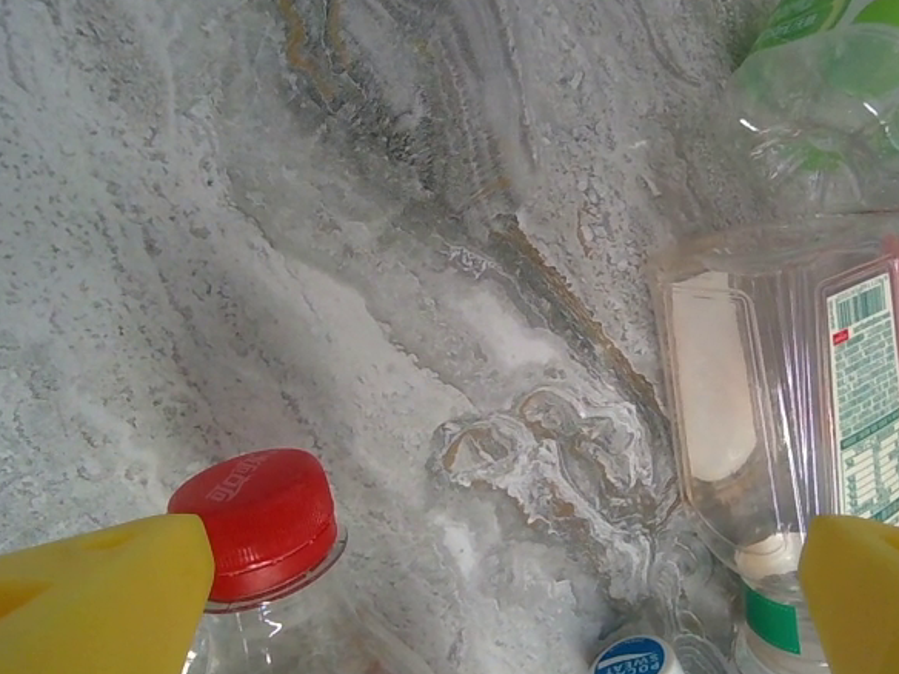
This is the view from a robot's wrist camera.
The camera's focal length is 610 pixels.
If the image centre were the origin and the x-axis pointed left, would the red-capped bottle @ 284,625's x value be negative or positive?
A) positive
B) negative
A) positive
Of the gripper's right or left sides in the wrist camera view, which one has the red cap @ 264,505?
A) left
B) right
A) left
